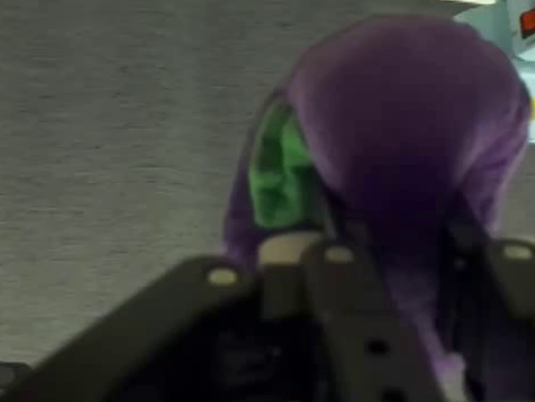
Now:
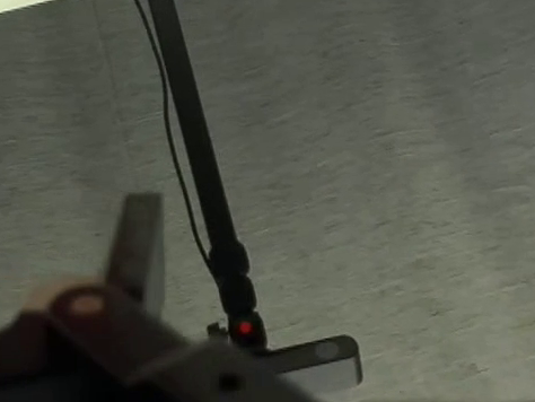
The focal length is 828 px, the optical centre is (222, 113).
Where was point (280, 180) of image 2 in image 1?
[35, 177]
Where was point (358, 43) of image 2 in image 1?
[159, 70]
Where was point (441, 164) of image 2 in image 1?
[195, 212]
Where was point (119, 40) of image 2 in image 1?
out of view
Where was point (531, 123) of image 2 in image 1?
hidden
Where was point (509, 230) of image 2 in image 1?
hidden
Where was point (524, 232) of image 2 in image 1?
hidden
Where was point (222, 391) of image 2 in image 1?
on the gripper
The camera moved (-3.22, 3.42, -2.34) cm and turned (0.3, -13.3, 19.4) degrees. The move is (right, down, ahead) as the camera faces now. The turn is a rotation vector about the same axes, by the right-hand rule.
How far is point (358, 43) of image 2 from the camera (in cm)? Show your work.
Same point in image 1: (159, 70)
Lens distortion: small
With the camera's turn undone = (159, 70) rotated by (-0.3, 13.3, -19.4) degrees = (339, 65)
Shift in y = 65 - 43 = 22 px
Pixels from centre = 65 - 113 = -48 px
Depth = (focal length * move down - pixels from centre * move ahead) / shift = (828 * 3.42 - (-48) * (-2.34)) / 22 = (2831.76 - 112.32) / 22 = 2719.44 / 22 = 123.6 cm
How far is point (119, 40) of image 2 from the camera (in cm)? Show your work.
Same point in image 1: out of view, so can't triangulate
Depth by eye ~ 125.6 cm
